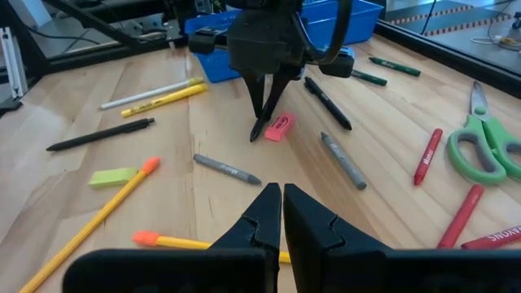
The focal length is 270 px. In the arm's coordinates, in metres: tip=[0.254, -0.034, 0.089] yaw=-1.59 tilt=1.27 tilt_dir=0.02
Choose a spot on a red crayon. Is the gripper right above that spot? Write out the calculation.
Red crayon: at (424, 163)
Going straight down, the gripper lands: below the picture
Offset right in the picture ≈ 0.131 m
Offset up in the picture ≈ 0.109 m
Picture right, in the arm's axes = (cos(yaw), sin(yaw)) = (cos(-1.59), sin(-1.59)) = (-0.019, -1.000)
Picture up, in the arm's axes = (-sin(yaw), cos(yaw)) = (1.000, -0.019)
Move = offset right · picture right + offset up · picture up = 0.131 · (-0.019, -1.000) + 0.109 · (1.000, -0.019) = (0.107, -0.133) m
New position = tip + move = (0.254, -0.034) + (0.107, -0.133) = (0.361, -0.167) m
Distance to move = √(0.107² + (-0.133)²) = 0.171 m
Lined up (within 0.02 m)? 0.171 ≥ 0.02, so no
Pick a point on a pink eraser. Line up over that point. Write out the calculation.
Pink eraser: at (275, 131)
Going straight down, the gripper lands: below the picture
Offset right in the picture ≈ -0.004 m
Offset up in the picture ≈ 0.186 m
Picture right, in the arm's axes = (cos(yaw), sin(yaw)) = (cos(-1.59), sin(-1.59)) = (-0.019, -1.000)
Picture up, in the arm's axes = (-sin(yaw), cos(yaw)) = (1.000, -0.019)
Move = offset right · picture right + offset up · picture up = -0.004 · (-0.019, -1.000) + 0.186 · (1.000, -0.019) = (0.186, 0.000) m
New position = tip + move = (0.254, -0.034) + (0.186, 0.000) = (0.440, -0.034) m
Distance to move = √(0.186² + 0.000²) = 0.186 m
Already lined up (within 0.02 m)? 0.186 ≥ 0.02, so no
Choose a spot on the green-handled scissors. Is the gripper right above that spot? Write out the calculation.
Green-handled scissors: at (483, 133)
Going straight down, the gripper lands: below the picture
Offset right in the picture ≈ 0.209 m
Offset up in the picture ≈ 0.148 m
Picture right, in the arm's axes = (cos(yaw), sin(yaw)) = (cos(-1.59), sin(-1.59)) = (-0.019, -1.000)
Picture up, in the arm's axes = (-sin(yaw), cos(yaw)) = (1.000, -0.019)
Move = offset right · picture right + offset up · picture up = 0.209 · (-0.019, -1.000) + 0.148 · (1.000, -0.019) = (0.144, -0.212) m
New position = tip + move = (0.254, -0.034) + (0.144, -0.212) = (0.398, -0.246) m
Distance to move = √(0.144² + (-0.212)²) = 0.256 m
Lined up (within 0.02 m)? 0.256 ≥ 0.02, so no
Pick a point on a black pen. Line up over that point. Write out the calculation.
Black pen: at (310, 85)
Going straight down, the gripper lands: below the picture
Offset right in the picture ≈ 0.052 m
Offset up in the picture ≈ 0.287 m
Picture right, in the arm's axes = (cos(yaw), sin(yaw)) = (cos(-1.59), sin(-1.59)) = (-0.019, -1.000)
Picture up, in the arm's axes = (-sin(yaw), cos(yaw)) = (1.000, -0.019)
Move = offset right · picture right + offset up · picture up = 0.052 · (-0.019, -1.000) + 0.287 · (1.000, -0.019) = (0.286, -0.057) m
New position = tip + move = (0.254, -0.034) + (0.286, -0.057) = (0.540, -0.091) m
Distance to move = √(0.286² + (-0.057)²) = 0.292 m
Already lined up (within 0.02 m)? 0.292 ≥ 0.02, so no
